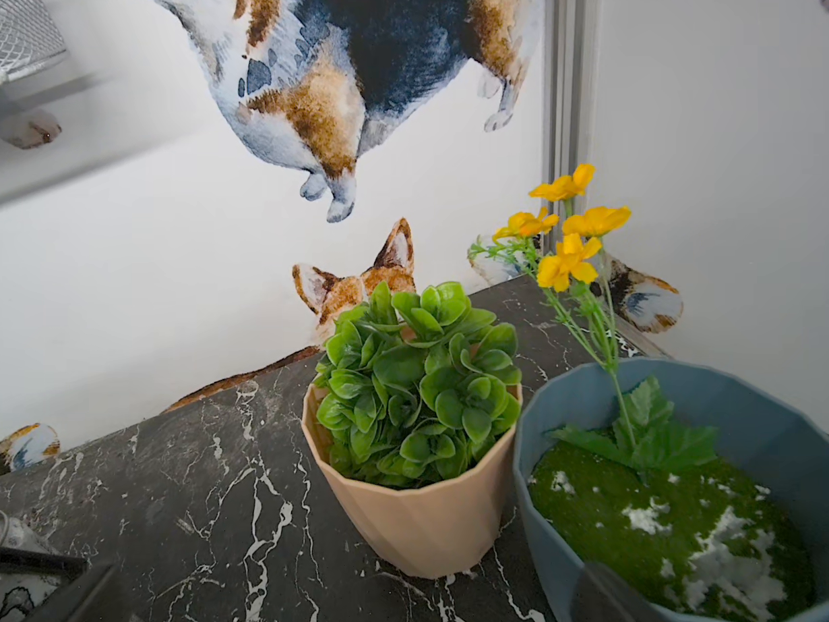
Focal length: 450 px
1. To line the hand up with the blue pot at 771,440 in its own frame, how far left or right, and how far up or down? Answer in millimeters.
right: 211 mm, then down: 61 mm
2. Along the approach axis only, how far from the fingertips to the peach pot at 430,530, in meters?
0.119 m
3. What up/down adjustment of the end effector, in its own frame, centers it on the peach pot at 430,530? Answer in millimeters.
down: 123 mm
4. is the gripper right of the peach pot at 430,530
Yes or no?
no
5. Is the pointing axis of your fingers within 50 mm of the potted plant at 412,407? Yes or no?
no
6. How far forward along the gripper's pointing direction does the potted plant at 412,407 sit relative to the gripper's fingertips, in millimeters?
147 mm
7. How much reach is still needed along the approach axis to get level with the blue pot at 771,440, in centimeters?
11.9 cm
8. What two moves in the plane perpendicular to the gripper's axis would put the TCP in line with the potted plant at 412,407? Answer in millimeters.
right: 33 mm, then down: 64 mm
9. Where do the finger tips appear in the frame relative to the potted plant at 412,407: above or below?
below
